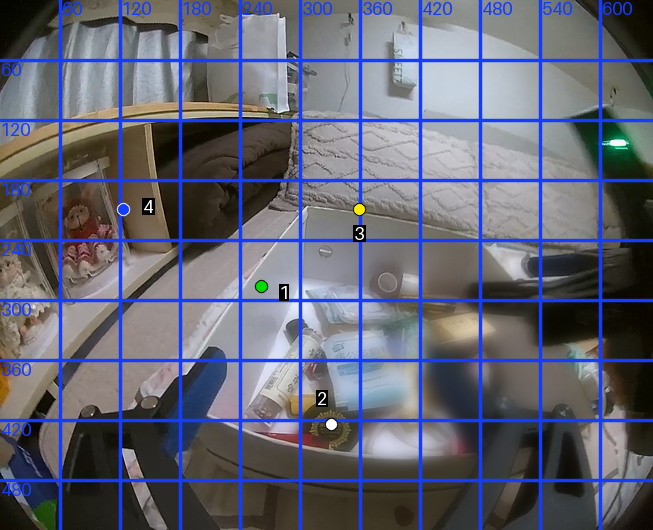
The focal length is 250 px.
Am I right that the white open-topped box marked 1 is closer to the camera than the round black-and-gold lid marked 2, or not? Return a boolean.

false

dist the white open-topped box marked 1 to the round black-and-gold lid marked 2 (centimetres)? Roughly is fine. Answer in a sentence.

Measured point to point, the white open-topped box marked 1 and the round black-and-gold lid marked 2 are 12 cm apart.

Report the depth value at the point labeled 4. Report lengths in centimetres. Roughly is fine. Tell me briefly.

The point labeled 4 sits 36 cm from the camera.

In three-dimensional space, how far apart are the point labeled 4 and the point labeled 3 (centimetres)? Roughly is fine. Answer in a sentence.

Measured in 3D, the distance from the point labeled 4 to the point labeled 3 is 59 cm.

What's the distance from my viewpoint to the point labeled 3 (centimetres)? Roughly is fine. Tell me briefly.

The depth at the point labeled 3 is 68 cm.

